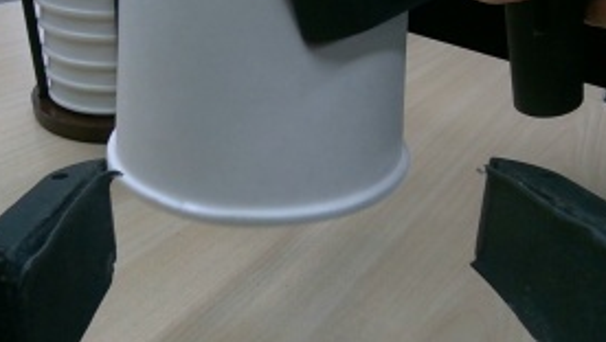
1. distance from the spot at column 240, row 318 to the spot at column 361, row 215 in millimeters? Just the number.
93
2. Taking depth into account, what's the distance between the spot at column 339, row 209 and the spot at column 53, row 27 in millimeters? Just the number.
228
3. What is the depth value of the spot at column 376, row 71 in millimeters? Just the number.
107
